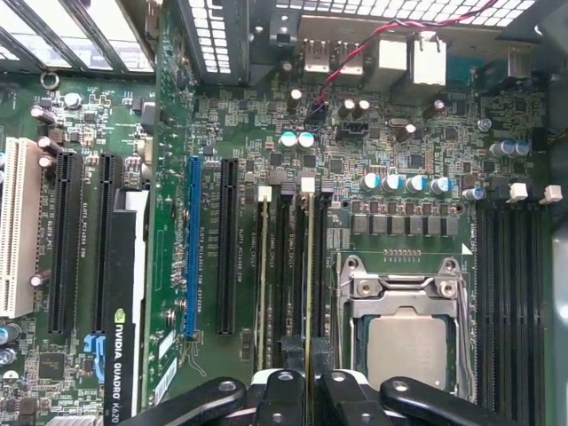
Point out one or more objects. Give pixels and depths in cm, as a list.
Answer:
- CPU socket [404,329]: 18.6 cm

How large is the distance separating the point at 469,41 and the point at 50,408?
282 millimetres

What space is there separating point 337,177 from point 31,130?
16.3cm

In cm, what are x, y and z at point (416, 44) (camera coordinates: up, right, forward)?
(8.5, 6.6, 17.0)

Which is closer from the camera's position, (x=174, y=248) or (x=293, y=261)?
(x=174, y=248)

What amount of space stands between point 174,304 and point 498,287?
0.176m

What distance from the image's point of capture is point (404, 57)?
17.2cm

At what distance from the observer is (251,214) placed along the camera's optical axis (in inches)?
7.42

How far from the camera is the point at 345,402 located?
96 millimetres

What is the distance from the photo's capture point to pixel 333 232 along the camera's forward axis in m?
0.192

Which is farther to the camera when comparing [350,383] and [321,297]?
[321,297]

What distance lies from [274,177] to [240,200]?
0.86 inches

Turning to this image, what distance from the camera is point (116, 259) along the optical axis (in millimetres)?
115

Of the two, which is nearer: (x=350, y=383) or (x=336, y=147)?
(x=350, y=383)

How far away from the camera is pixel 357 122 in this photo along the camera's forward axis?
18.5 cm

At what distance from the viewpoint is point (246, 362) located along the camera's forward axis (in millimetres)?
184

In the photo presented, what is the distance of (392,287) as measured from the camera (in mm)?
189

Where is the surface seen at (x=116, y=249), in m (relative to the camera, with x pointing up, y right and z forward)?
(-0.010, -0.054, 0.115)
